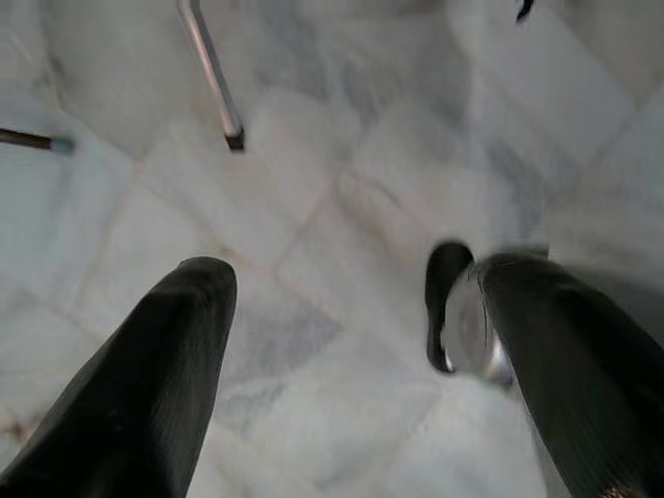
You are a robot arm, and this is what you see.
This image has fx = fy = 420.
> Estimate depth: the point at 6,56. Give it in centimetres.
66.2 centimetres
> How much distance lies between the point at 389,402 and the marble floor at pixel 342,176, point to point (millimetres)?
347 millimetres
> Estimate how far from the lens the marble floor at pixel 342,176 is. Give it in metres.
0.621 metres
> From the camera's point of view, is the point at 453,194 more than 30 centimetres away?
Yes
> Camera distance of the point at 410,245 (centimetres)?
62.1 centimetres
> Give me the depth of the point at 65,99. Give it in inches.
25.7 inches
